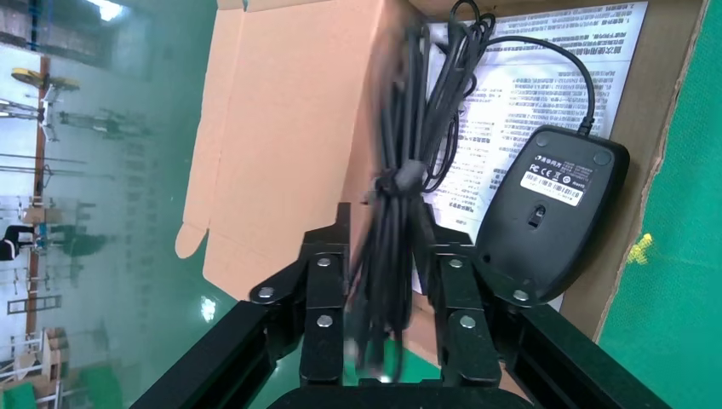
Along the camera's viewing axis, the point at (x=583, y=214) is 19.0 centimeters out.
As far as I can tell, the point at (x=517, y=250) is 21.2 centimeters from the camera.
The estimated distance from the point at (x=517, y=250) to the point at (x=208, y=387) is 18.2 centimeters.
